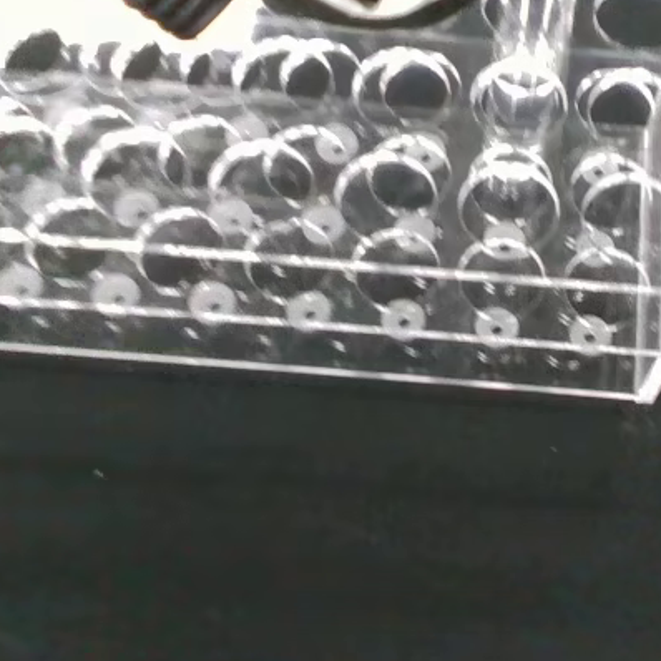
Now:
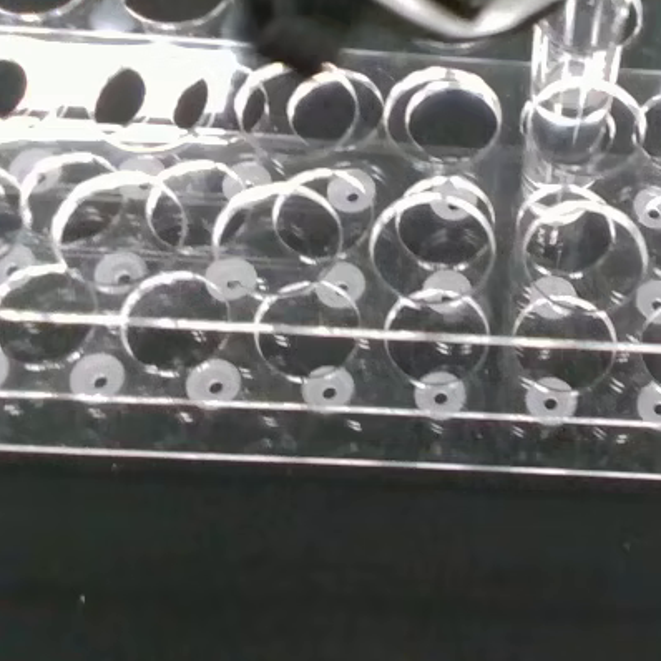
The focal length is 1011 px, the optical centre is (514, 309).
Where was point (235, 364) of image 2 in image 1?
[231, 287]
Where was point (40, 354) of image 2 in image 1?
[68, 274]
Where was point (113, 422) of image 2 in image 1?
[128, 332]
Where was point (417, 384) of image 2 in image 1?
[382, 309]
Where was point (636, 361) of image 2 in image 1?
[564, 294]
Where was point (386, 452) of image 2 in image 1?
[358, 365]
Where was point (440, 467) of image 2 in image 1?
[401, 378]
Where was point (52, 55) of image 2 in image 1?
[83, 25]
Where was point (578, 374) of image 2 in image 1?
[518, 304]
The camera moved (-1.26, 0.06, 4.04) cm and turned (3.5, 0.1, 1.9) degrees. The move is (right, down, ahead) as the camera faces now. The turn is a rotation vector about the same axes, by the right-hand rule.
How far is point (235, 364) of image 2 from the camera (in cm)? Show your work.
Match in image 1: (231, 287)
Lens distortion: small
Without the rotation = (231, 287) rotated by (-3.5, -0.1, -1.9) degrees = (229, 358)
Shift in x = 229 − 235 = -6 px, too small to triangulate
Estimated depth ≈ 21.8 cm
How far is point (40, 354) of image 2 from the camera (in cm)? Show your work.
Match in image 1: (68, 274)
Lens distortion: small
Without the rotation = (68, 274) rotated by (-3.5, -0.1, -1.9) degrees = (66, 351)
Shift in x = 66 − 40 = 26 px
Pixels from centre = 66 − 514 = -448 px
Depth = (focal length × move right − pixels from centre × move ahead) ÷ shift = (1011 × (-1.26) − (-448) × 4.04) ÷ 26 = (-1273.86 − (-1809.92)) ÷ 26 = 536.06 ÷ 26 = 20.6 cm
